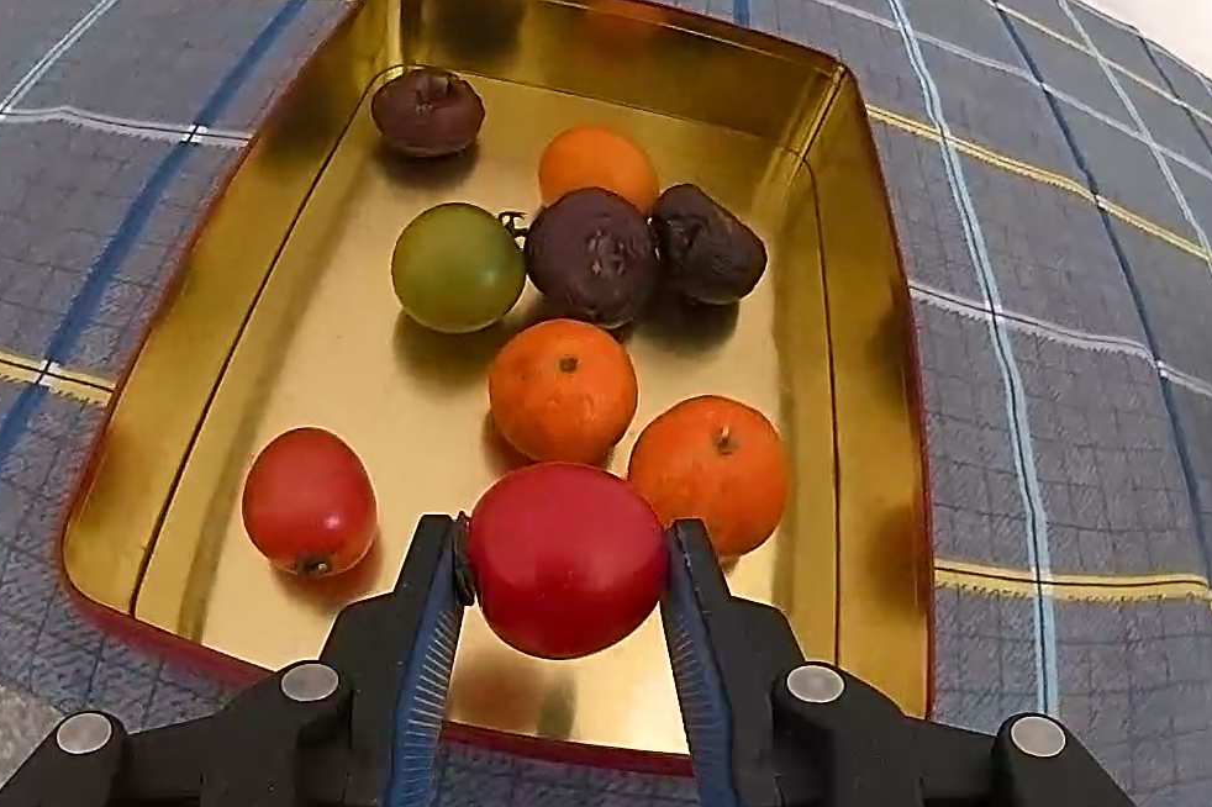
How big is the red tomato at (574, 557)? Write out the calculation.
Actual span ≈ 2.8 cm
Edge pixels: (475, 577), (665, 539)
Span in pixels = √((665 − 475)² + (577 − 539)²) = 194 px
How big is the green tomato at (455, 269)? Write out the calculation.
Actual span ≈ 3.5 cm
Edge pixels: (409, 223), (503, 316)
Span in pixels = √((503 − 409)² + (316 − 223)²) = 132 px
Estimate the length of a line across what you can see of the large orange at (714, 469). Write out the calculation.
Actual span ≈ 3.9 cm
Edge pixels: (644, 429), (784, 509)
Span in pixels = √((784 − 644)² + (509 − 429)²) = 161 px
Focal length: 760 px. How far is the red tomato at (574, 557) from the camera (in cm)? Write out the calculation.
Distance from the camera = focal length × actual span ÷ span in pixels = 760 × 2.8 ÷ 194 = 11.0 cm
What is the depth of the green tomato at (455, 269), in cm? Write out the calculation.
Distance from the camera = focal length × actual span ÷ span in pixels = 760 × 3.5 ÷ 132 = 20.2 cm
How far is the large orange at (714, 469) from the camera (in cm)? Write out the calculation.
Distance from the camera = focal length × actual span ÷ span in pixels = 760 × 3.9 ÷ 161 = 18.4 cm
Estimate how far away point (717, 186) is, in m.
0.270
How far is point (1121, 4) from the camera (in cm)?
75.5
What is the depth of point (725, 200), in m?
0.267
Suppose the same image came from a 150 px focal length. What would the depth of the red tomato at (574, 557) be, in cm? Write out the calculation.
Distance from the camera = focal length × actual span ÷ span in pixels = 150 × 2.8 ÷ 194 = 2.2 cm
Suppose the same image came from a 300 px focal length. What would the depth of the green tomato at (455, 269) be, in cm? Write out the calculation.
Distance from the camera = focal length × actual span ÷ span in pixels = 300 × 3.5 ÷ 132 = 8.0 cm
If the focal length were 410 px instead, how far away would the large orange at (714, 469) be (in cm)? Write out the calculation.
Distance from the camera = focal length × actual span ÷ span in pixels = 410 × 3.9 ÷ 161 = 9.9 cm
